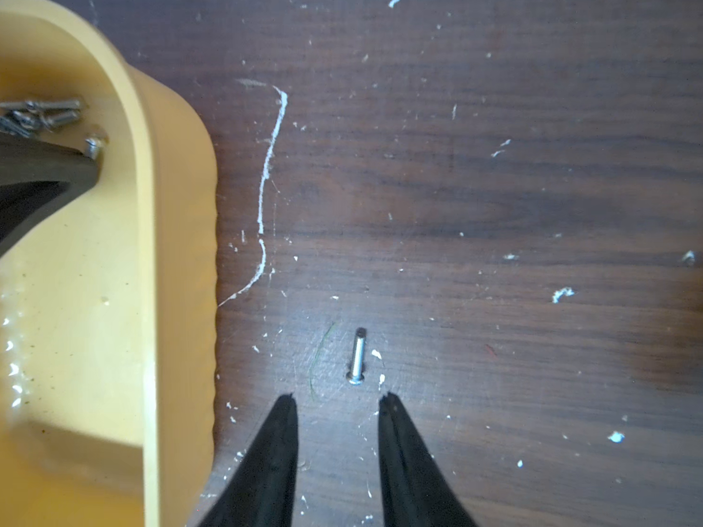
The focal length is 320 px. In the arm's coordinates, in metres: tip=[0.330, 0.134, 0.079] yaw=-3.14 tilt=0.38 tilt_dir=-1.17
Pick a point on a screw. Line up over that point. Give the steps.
Screw: pixel (355, 377)
Where the gripper would land: (354, 323)
Offset right in the picture ≈ 0.001 m
Offset up in the picture ≈ -0.027 m
Picture right, in the arm's axes = (cos(yaw), sin(yaw)) = (cos(-3.14), sin(-3.14)) = (-1.000, -0.002)
Picture up, in the arm's axes = (-sin(yaw), cos(yaw)) = (0.002, -1.000)
Move = offset right · picture right + offset up · picture up = 0.001 · (-1.000, -0.002) + (-0.027) · (0.002, -1.000) = (-0.001, 0.027) m
New position = tip + move = (0.330, 0.134) + (-0.001, 0.027) = (0.329, 0.161) m
Length of the move = √((-0.001)² + 0.027²) = 0.027 m
Lined up before moving (within 0.02 m)? 0.027 ≥ 0.02, so no
